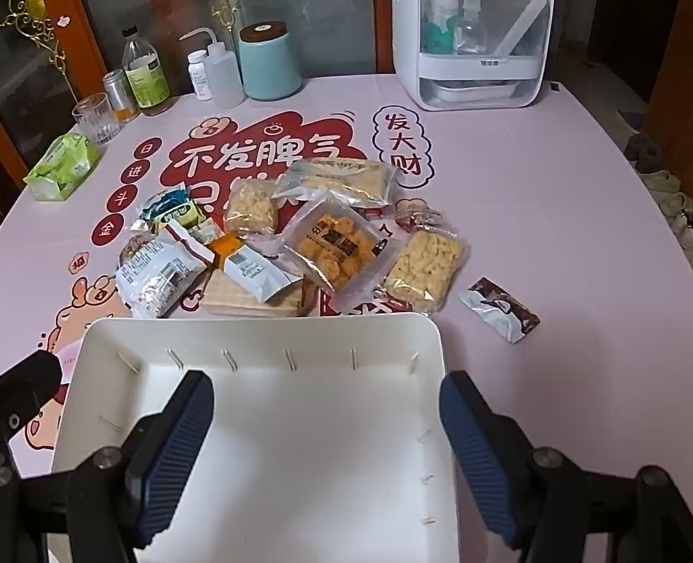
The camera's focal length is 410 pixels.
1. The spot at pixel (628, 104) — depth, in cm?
~205.1 centimetres
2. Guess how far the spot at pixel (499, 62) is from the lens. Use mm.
~542 millimetres
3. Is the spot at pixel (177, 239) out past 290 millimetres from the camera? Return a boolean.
true
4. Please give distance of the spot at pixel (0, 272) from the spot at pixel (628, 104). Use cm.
~318.0 centimetres
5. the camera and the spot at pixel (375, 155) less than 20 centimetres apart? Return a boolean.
false
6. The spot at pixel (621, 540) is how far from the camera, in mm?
~65 millimetres
